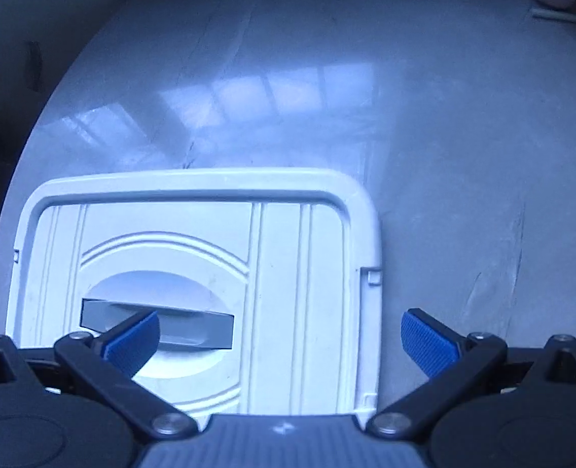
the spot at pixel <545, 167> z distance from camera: 0.253 m
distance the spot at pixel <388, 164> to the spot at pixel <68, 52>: 0.543 m
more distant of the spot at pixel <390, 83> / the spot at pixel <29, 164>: The spot at pixel <29, 164>
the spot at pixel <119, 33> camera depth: 0.378 m
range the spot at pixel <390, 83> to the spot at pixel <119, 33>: 0.321 m
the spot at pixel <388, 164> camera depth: 0.275 m
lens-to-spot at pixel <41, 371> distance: 0.075 m
